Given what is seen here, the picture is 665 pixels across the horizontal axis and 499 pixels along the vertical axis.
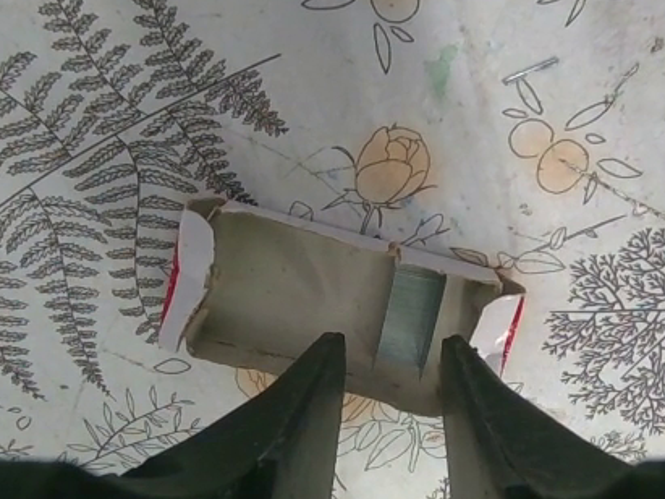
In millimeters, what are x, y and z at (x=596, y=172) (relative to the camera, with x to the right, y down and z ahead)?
(60, -18, 139)

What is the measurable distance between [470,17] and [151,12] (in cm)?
6.6

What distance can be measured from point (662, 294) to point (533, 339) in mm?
34

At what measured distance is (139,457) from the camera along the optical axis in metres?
0.18

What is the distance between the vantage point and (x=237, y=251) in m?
0.15

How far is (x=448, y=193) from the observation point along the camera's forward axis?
144 mm

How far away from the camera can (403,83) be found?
0.14 meters

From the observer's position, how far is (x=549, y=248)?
147mm

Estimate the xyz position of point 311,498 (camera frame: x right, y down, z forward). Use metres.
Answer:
(-0.003, 0.039, 0.098)

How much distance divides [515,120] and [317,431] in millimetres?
80

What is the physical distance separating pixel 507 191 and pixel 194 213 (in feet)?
0.23

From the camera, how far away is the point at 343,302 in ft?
0.51

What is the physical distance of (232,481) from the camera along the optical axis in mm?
66

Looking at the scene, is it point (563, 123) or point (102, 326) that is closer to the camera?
point (563, 123)

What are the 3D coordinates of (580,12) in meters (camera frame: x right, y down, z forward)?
(0.052, -0.050, 0.127)

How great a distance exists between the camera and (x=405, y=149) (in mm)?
141

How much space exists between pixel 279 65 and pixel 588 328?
0.10m

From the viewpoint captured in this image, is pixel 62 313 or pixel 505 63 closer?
pixel 505 63

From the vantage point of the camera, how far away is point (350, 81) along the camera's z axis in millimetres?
137

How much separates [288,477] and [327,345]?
59 millimetres

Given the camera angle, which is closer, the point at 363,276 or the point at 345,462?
the point at 363,276
